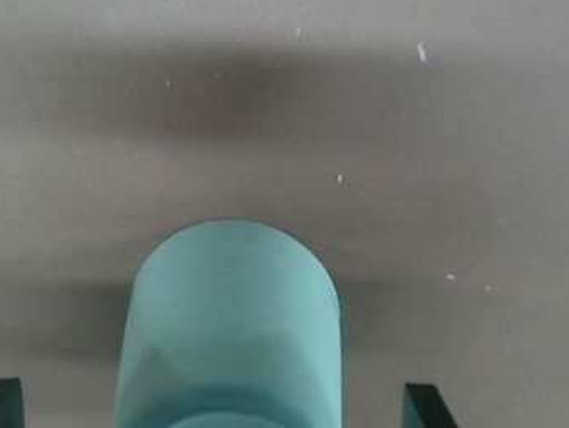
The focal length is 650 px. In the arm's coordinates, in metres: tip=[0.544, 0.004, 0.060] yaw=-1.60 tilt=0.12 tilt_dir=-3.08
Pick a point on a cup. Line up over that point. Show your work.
Cup: at (230, 387)
Where the gripper would land: (219, 398)
Offset right in the picture ≈ 0.004 m
Offset up in the picture ≈ 0.015 m
Picture right, in the arm's axes = (cos(yaw), sin(yaw)) = (cos(-1.60), sin(-1.60)) = (-0.029, -1.000)
Picture up, in the arm's axes = (-sin(yaw), cos(yaw)) = (1.000, -0.029)
Move = offset right × picture right + offset up × picture up = 0.004 × (-0.029, -1.000) + 0.015 × (1.000, -0.029) = (0.015, -0.004) m
Goal = tip + move = (0.544, 0.004) + (0.015, -0.004) = (0.559, 0.000) m
Length of the move = √(0.015² + (-0.004)²) = 0.016 m
Lined up to begin with (within 0.02 m)? 0.016 < 0.02, so yes
